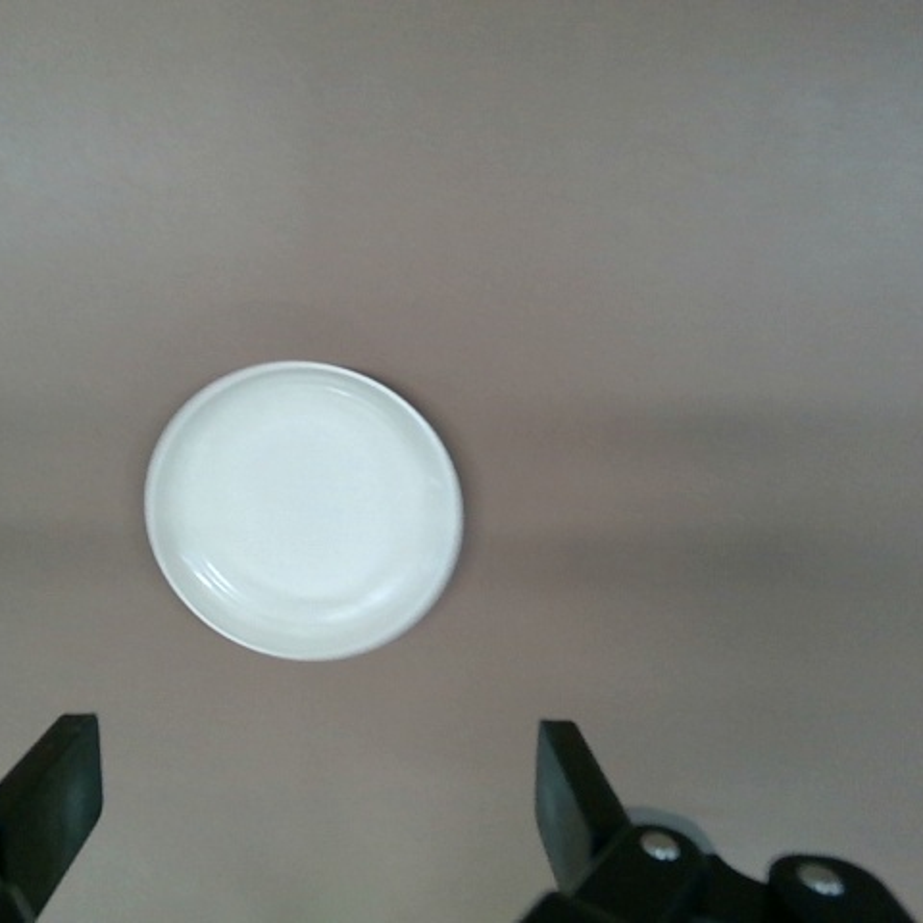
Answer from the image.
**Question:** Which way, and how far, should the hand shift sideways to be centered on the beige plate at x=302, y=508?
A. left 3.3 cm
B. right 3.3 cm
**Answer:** A.

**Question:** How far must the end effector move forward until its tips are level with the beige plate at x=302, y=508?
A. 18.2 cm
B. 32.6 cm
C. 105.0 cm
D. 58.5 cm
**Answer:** B.

